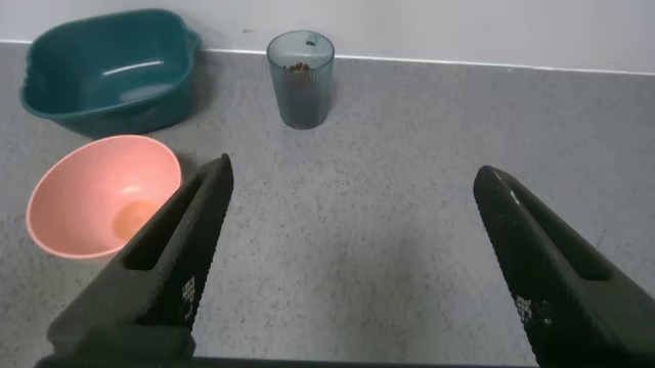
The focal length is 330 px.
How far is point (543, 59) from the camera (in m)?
0.563
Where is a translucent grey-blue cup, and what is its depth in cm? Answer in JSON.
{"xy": [301, 49], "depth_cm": 45.7}
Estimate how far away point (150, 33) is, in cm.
51.9
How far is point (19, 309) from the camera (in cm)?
33.9
